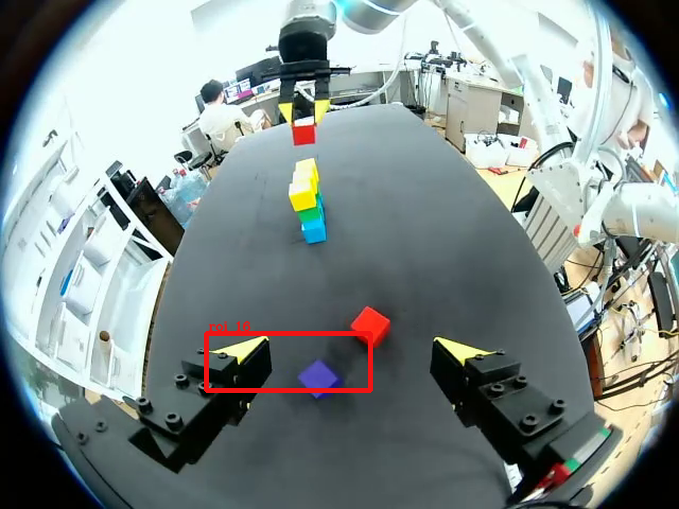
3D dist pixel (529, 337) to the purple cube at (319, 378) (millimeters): 256
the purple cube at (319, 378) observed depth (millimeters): 197
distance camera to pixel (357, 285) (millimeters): 287
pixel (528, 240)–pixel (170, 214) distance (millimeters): 2193
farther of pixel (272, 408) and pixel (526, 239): pixel (526, 239)
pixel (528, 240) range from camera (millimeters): 282
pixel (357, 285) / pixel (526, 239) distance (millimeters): 292
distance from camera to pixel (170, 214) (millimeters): 1430
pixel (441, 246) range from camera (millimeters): 303
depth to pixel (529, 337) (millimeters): 199
